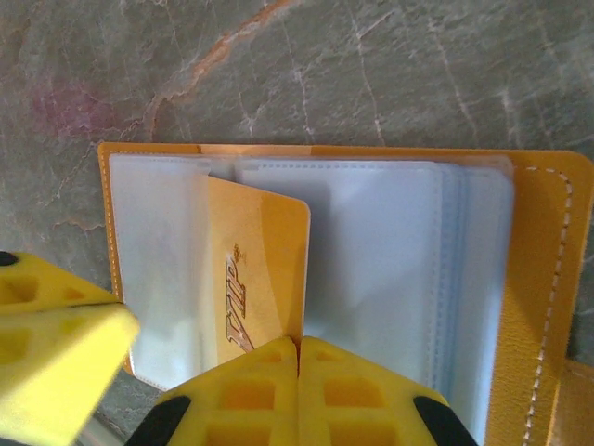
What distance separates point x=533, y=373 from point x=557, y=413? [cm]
Point x=557, y=413 lies at a distance from point x=533, y=373 of about 0.8 cm.
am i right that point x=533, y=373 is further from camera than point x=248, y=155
no
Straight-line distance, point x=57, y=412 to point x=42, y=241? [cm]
The distance separating point x=57, y=412 and point x=42, y=241 is roughly 15.7 cm.
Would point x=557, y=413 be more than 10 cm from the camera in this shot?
no
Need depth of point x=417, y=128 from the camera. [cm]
The image puts point x=417, y=128 at a depth of 8.1 cm.
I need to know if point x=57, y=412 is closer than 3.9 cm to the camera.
no
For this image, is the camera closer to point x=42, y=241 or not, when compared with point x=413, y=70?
no
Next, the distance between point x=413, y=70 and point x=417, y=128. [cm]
The distance separating point x=413, y=70 and point x=417, y=128 is roughly 1.3 cm.
